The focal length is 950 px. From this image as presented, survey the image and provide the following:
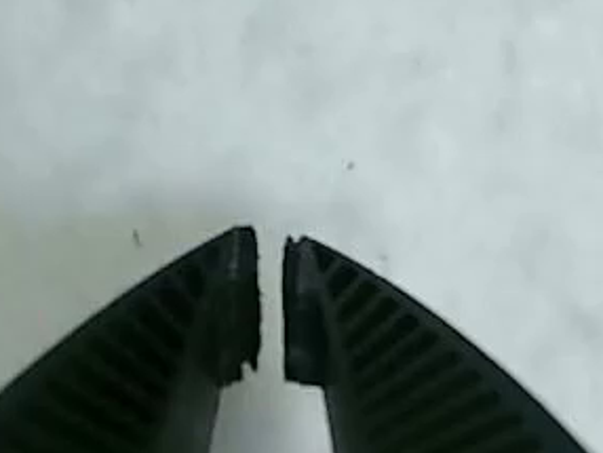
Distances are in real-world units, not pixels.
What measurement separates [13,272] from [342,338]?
0.054 meters

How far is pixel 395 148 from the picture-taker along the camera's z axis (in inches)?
5.38

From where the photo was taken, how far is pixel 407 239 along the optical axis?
0.447ft

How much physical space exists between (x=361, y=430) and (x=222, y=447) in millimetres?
44

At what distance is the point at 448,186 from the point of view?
0.136 m

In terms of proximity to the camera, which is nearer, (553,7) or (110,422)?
(110,422)

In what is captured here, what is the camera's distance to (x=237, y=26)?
0.138m

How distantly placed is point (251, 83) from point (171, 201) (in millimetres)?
21

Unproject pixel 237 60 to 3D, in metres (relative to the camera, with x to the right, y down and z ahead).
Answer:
(-0.009, -0.024, 0.138)

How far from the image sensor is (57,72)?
139mm

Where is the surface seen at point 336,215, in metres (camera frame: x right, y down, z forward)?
(0.005, -0.002, 0.137)

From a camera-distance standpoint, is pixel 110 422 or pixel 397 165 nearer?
pixel 110 422

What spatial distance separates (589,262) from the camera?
13.5 cm

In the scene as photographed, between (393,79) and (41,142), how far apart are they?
5.2cm

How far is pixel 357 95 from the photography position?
0.137 metres

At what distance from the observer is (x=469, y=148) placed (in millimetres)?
136

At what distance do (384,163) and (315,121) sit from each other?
12mm

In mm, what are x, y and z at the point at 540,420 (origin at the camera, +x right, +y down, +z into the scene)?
(24, 19, 97)

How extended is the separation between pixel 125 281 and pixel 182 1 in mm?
42

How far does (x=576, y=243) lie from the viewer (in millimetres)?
135

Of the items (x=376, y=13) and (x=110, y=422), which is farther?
(x=376, y=13)
